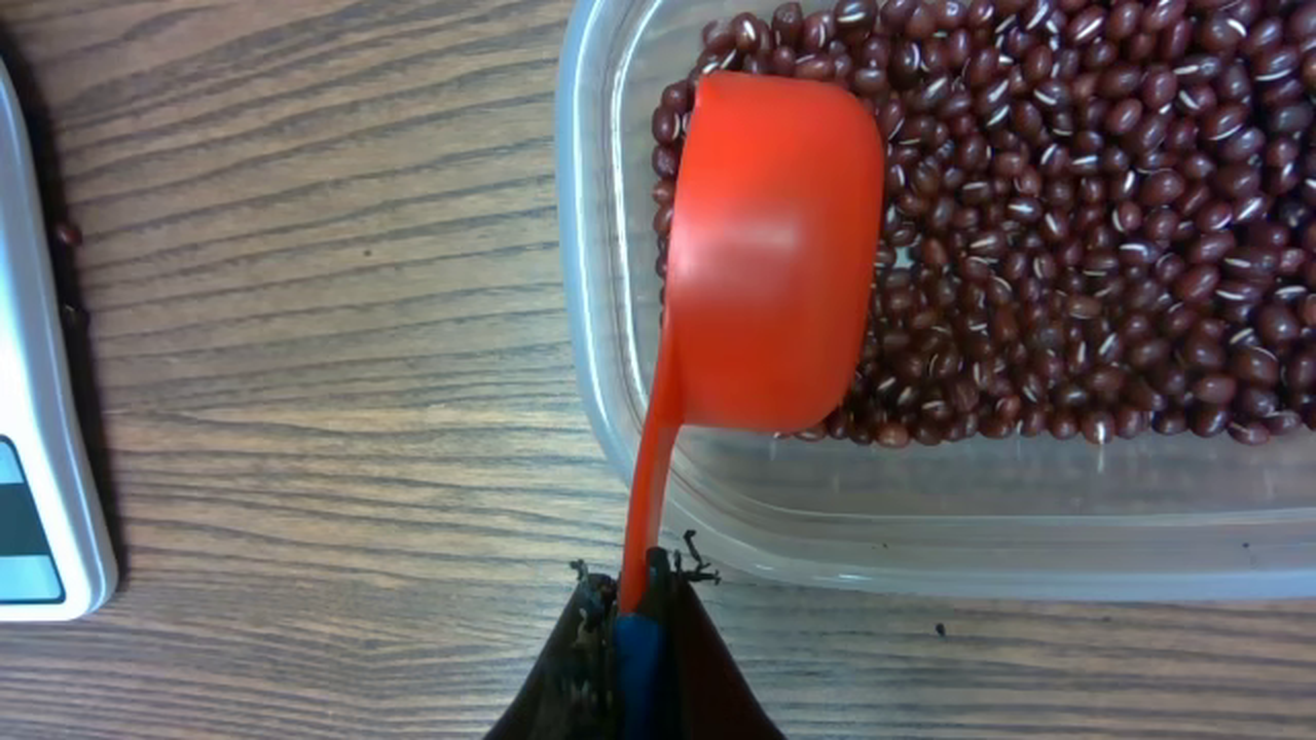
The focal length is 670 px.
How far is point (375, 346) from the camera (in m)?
0.194
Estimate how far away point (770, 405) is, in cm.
10.8
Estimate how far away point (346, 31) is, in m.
0.185
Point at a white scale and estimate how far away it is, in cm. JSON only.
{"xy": [56, 558], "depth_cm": 20.1}
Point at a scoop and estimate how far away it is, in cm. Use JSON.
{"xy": [778, 181], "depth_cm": 9.8}
